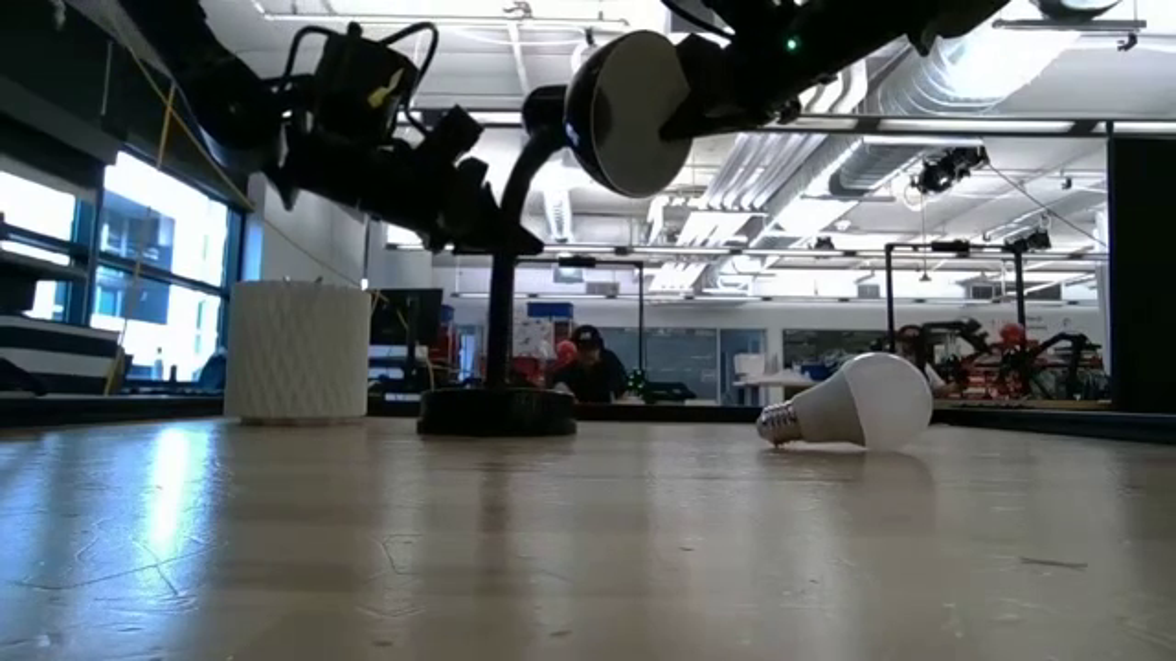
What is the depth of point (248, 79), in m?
0.435
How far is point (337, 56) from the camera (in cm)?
48.8
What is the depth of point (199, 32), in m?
0.441
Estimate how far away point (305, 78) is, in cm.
45.0
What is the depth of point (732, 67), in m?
0.434
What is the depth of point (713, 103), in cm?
41.5
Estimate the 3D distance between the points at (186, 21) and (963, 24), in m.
0.562
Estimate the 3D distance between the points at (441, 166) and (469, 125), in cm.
4.3
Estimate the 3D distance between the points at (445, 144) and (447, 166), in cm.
1.9
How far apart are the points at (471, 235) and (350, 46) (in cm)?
18.1
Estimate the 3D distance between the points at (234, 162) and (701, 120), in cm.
35.7
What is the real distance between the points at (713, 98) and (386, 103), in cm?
26.4
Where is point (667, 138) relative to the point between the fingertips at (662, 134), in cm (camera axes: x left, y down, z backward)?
-0.4, 0.6, 0.9
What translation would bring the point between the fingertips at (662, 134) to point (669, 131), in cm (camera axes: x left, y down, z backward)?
-0.5, 0.1, 1.3
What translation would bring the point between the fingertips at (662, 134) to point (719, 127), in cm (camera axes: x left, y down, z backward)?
-3.7, 1.6, 6.7
